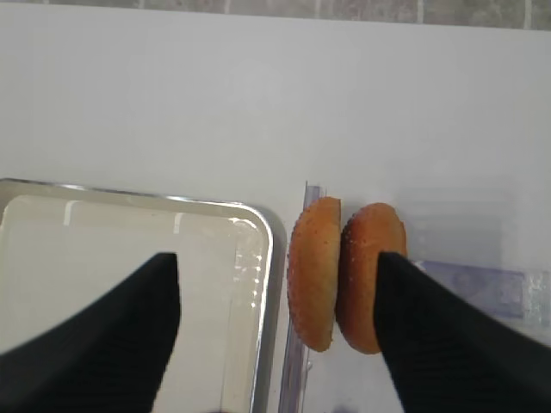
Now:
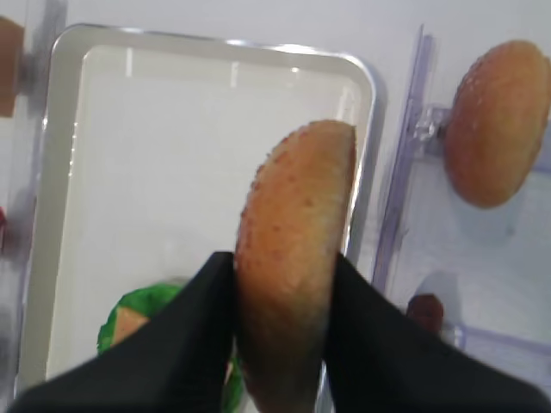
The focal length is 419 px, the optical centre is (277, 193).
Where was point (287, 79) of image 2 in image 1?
[202, 225]
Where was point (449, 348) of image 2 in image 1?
on the gripper
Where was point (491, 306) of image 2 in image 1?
out of view
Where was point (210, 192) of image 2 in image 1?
hidden
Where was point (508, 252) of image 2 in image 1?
hidden
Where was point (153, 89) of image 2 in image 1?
[73, 237]
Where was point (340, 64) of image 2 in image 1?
[245, 215]
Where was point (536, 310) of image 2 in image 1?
out of view
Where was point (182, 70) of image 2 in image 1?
[103, 219]
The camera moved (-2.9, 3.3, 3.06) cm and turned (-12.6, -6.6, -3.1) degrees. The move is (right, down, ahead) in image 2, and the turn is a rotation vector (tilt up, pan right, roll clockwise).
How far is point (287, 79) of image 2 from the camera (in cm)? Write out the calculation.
Same point in image 1: (202, 225)
Lens distortion: small
Corrected for the turn = (202, 225) rotated by (12.6, 6.6, 3.1) degrees = (252, 130)
Shift in y = 130 - 79 = 51 px
Pixels from centre = 130 - 193 = -63 px
Depth = (focal length * move down - pixels from centre * move ahead) / shift = (419 * 3.3 - (-63) * 3.06) / 51 = (1382.7 - (-192.78)) / 51 = 1575.48 / 51 = 30.9 cm
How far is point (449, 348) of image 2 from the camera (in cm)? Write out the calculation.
Same point in image 1: it moves with the camera, so can't triangulate
Estimated depth: about 7.1 cm
